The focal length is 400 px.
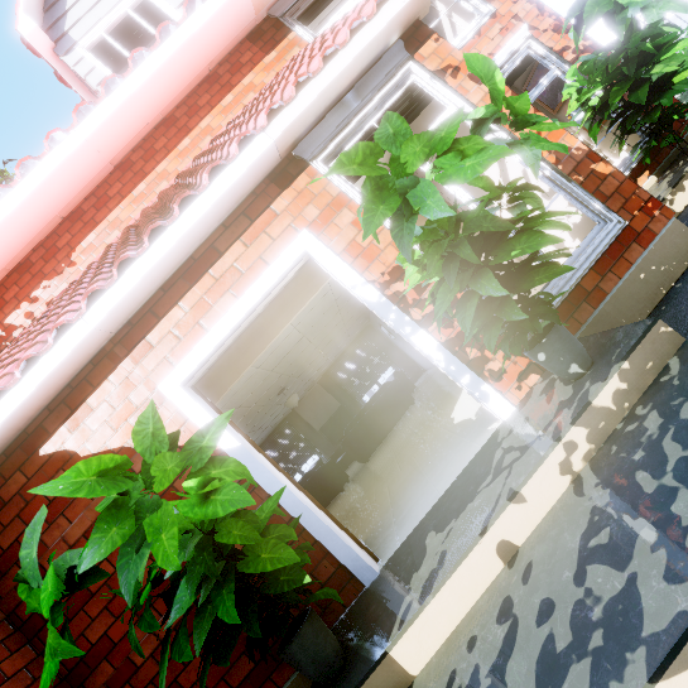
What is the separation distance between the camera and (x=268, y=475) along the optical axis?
3153mm

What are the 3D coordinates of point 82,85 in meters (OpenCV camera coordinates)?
(-4.30, -4.28, 6.92)

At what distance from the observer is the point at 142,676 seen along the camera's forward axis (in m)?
3.07

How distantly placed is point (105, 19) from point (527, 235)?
7514 mm

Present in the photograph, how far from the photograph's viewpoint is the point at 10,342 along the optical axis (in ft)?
18.8

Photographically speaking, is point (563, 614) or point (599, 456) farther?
point (599, 456)

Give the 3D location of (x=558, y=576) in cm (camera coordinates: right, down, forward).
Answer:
(92, 100, 169)

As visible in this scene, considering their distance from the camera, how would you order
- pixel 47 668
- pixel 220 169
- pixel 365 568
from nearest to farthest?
1. pixel 47 668
2. pixel 365 568
3. pixel 220 169

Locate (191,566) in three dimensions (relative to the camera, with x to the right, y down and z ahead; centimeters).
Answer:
(-75, 111, 205)

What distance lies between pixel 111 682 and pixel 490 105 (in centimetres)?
477

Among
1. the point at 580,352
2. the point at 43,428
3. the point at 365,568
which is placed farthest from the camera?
the point at 43,428

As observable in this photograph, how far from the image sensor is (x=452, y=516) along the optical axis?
2586mm

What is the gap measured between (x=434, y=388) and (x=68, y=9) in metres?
8.85

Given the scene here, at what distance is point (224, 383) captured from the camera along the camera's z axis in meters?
5.45

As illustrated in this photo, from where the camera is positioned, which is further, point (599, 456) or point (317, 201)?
point (317, 201)

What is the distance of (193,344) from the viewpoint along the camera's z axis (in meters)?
3.37

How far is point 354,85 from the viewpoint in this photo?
3.57m

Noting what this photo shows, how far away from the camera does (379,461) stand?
7522 millimetres

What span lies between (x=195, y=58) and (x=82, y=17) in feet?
7.17

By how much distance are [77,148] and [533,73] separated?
7054 mm

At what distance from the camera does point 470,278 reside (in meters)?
2.24

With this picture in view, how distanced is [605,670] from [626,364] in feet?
4.96

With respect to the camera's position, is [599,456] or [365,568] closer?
[599,456]
